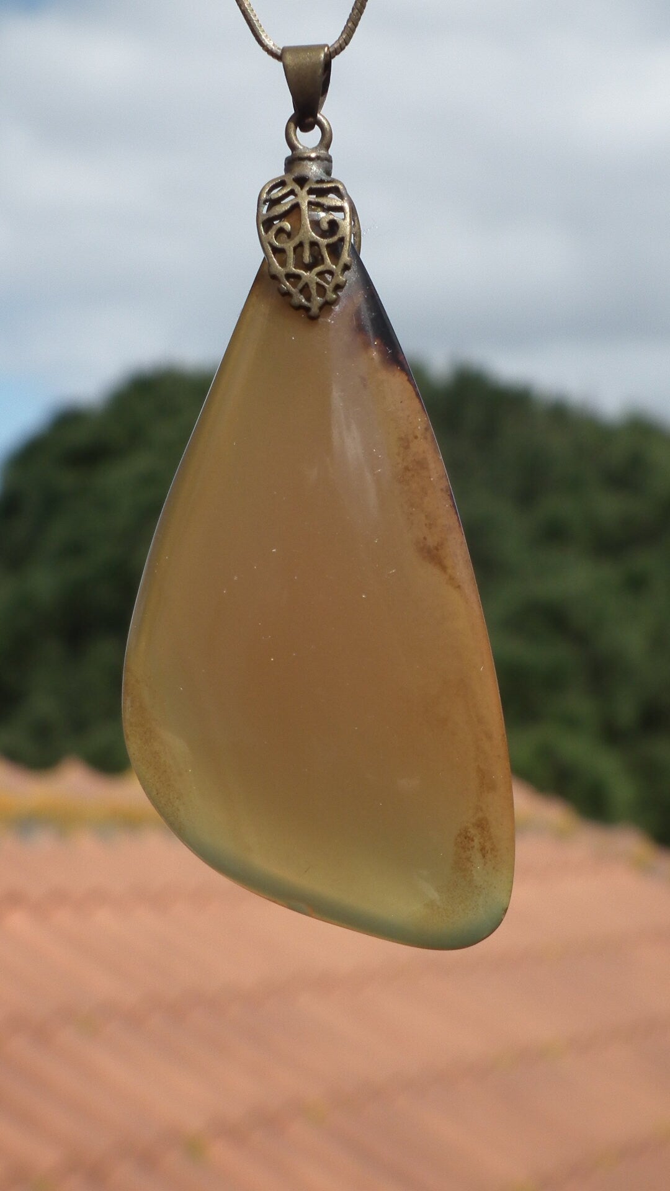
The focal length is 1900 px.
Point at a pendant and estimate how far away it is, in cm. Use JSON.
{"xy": [319, 616], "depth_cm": 12.4}
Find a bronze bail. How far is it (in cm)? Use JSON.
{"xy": [306, 81], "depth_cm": 12.0}
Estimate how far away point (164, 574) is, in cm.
12.7
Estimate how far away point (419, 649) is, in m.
0.124
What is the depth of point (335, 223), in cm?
12.3
